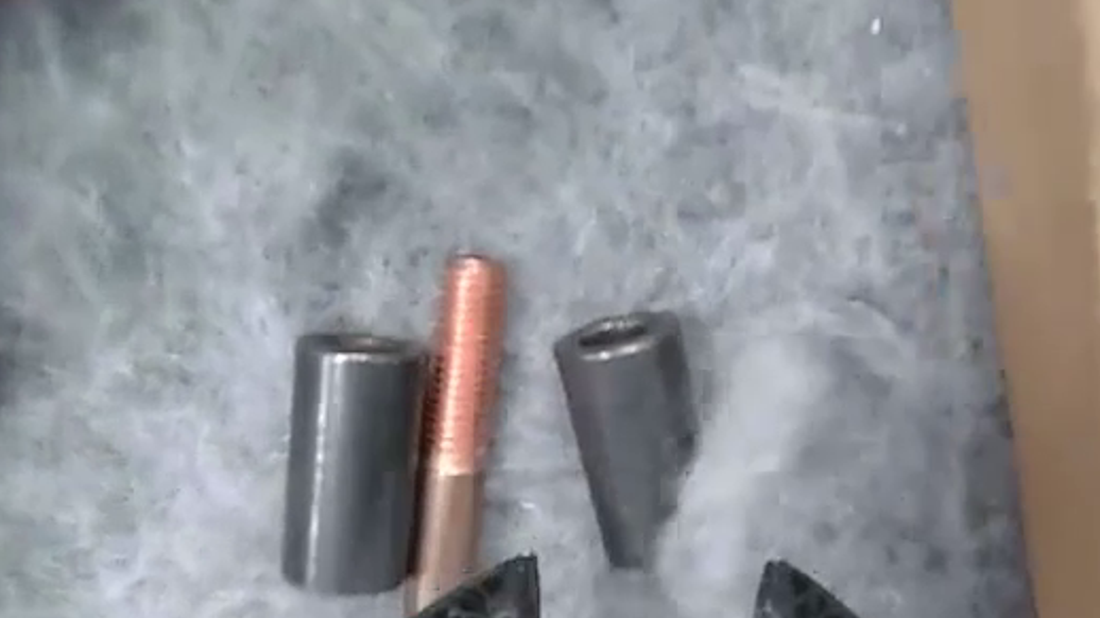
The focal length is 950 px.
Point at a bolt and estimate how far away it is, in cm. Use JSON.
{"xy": [455, 404], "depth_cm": 14.3}
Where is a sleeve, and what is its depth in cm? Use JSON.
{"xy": [629, 434], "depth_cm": 14.3}
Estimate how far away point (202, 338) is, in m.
0.142
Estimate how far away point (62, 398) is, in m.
0.143
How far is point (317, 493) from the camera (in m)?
0.140
